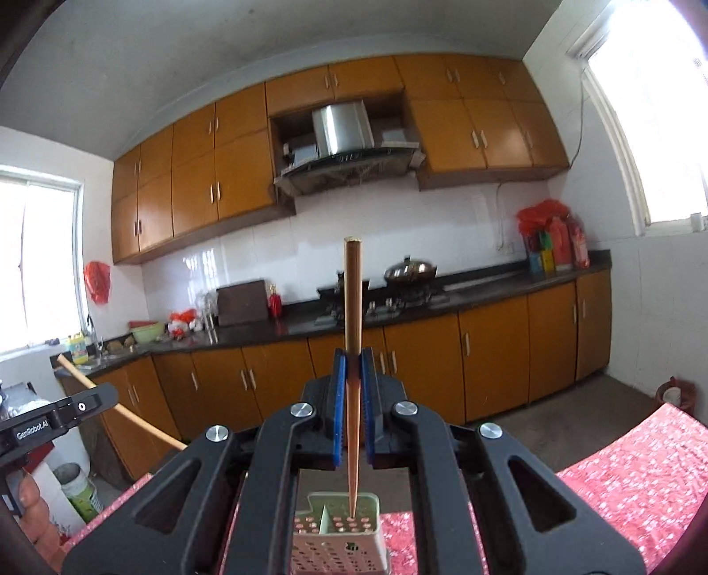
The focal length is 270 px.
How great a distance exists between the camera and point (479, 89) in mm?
1313

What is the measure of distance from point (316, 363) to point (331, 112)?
4.857ft

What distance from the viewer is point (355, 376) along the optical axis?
116mm

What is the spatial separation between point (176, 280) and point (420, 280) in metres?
1.909

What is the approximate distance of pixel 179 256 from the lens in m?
1.929

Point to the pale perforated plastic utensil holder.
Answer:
(338, 537)

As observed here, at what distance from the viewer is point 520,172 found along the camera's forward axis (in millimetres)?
1454

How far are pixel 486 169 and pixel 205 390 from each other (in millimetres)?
2126

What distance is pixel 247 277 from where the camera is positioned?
1879 millimetres

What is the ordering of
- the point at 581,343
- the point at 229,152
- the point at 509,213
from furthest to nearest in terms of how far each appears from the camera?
the point at 509,213
the point at 229,152
the point at 581,343

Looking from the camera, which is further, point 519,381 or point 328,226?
point 328,226

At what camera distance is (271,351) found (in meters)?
1.312

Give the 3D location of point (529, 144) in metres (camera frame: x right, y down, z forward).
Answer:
(1.141, -0.925, 1.319)

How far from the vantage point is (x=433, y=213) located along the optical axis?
175.1cm

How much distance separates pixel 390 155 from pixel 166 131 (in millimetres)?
1732

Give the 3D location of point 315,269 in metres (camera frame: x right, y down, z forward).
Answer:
(-0.256, -0.122, 1.834)

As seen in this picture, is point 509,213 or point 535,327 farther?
point 509,213

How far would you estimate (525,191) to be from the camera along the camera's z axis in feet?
5.493
